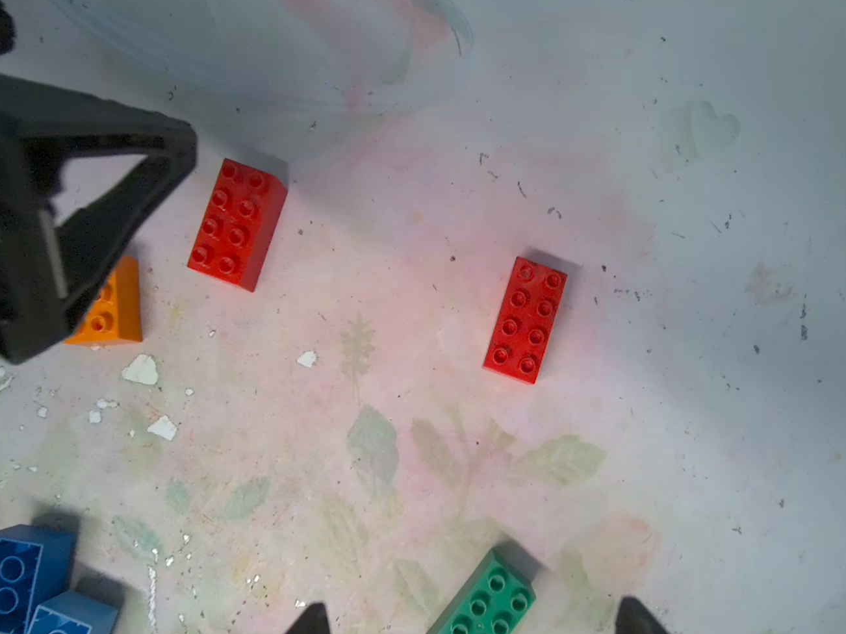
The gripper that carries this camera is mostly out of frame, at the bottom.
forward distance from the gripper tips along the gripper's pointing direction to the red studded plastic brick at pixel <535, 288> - 18.8 cm
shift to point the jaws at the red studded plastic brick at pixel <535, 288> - 4.2 cm right, 1.2 cm up
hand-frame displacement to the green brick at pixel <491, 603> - 1.6 cm right, 13.4 cm down, 10.6 cm forward
